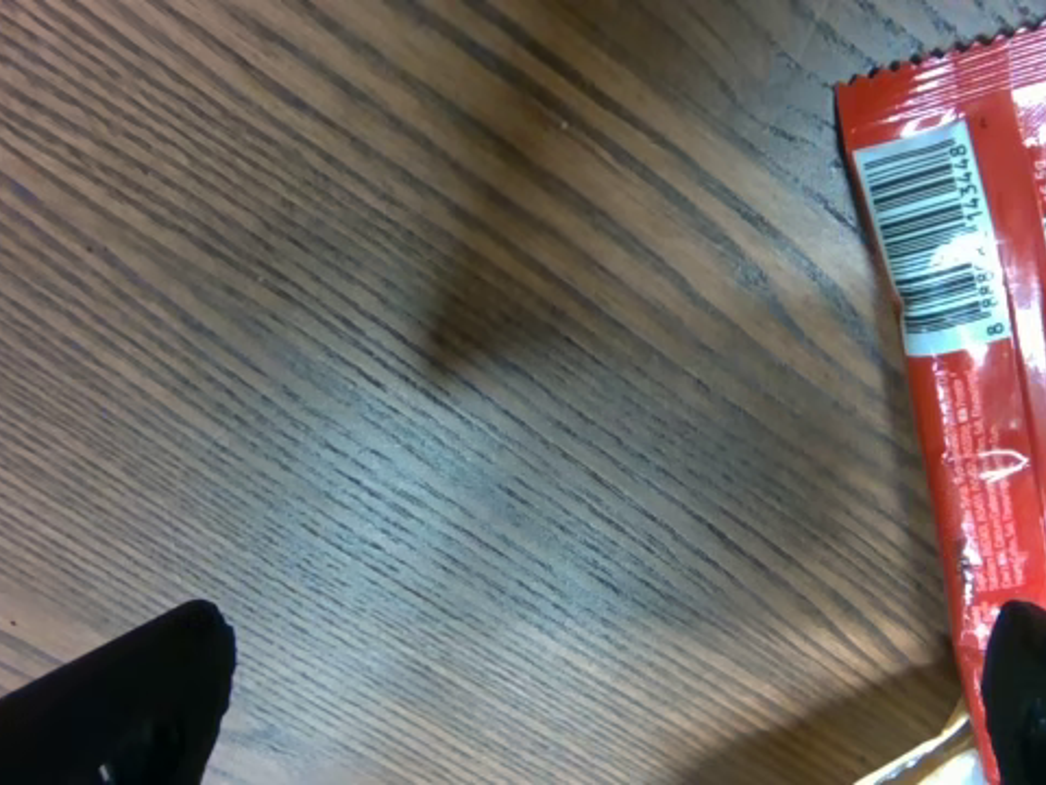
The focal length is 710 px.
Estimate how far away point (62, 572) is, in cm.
15.2
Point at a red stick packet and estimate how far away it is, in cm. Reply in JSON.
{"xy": [970, 127], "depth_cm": 10.0}
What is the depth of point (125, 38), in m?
0.110
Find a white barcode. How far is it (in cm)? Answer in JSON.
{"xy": [922, 182], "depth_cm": 10.3}
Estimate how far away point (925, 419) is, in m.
0.114
